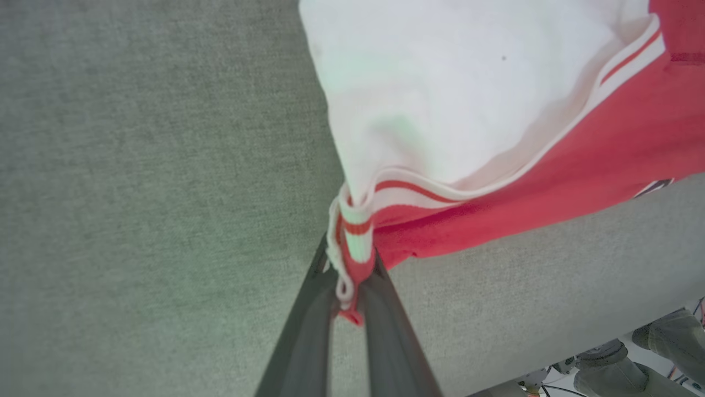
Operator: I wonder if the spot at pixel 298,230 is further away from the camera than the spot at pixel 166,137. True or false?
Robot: true
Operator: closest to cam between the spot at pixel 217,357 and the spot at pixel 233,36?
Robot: the spot at pixel 233,36
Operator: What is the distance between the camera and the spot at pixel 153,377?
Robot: 12.6cm
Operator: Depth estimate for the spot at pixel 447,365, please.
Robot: 18.4cm
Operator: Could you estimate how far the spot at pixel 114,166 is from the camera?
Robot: 9.8cm
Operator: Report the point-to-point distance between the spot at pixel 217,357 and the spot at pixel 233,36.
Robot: 14.2cm
